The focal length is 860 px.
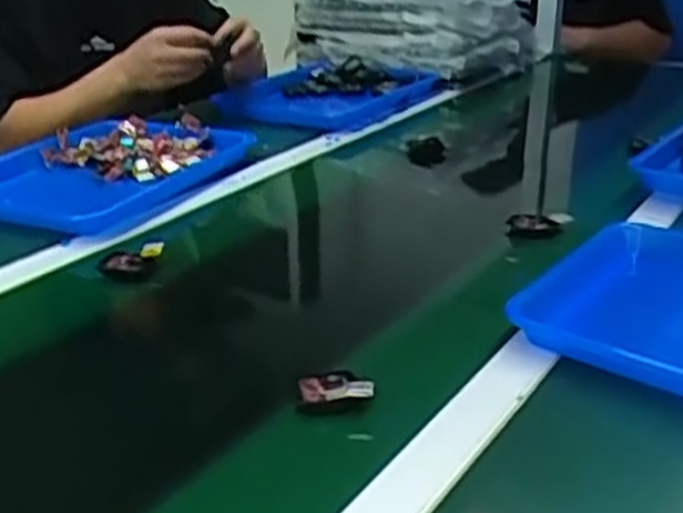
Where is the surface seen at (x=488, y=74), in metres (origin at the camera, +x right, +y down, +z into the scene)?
(0.232, -0.286, 1.355)

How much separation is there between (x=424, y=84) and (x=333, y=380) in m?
0.86

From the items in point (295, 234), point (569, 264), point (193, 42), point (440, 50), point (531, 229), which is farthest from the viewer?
point (295, 234)

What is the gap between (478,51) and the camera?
127.5cm

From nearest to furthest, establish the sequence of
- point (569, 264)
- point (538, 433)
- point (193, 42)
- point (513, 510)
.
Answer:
point (513, 510) < point (538, 433) < point (569, 264) < point (193, 42)

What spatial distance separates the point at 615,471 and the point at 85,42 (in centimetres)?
107.6

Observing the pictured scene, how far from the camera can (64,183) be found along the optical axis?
1.00 metres

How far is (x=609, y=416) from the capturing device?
588 millimetres

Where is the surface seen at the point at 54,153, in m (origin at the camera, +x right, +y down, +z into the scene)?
(-0.352, -0.126, 1.058)

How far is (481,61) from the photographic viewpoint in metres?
1.28

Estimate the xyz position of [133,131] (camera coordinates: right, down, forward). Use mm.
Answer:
(-262, -157, 1087)

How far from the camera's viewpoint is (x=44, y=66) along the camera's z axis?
1274mm

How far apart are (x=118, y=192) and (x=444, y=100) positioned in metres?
0.58

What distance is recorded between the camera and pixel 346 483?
57.0cm

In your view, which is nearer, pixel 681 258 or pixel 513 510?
pixel 513 510

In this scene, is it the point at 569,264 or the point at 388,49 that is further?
the point at 388,49

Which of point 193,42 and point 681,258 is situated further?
point 193,42

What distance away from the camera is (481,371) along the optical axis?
59.3cm

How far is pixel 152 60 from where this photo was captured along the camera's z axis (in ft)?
3.71

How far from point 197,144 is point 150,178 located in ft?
0.34

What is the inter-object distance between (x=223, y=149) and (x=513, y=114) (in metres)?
0.65

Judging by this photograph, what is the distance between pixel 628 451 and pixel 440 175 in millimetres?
967

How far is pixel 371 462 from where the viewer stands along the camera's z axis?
57.8 cm
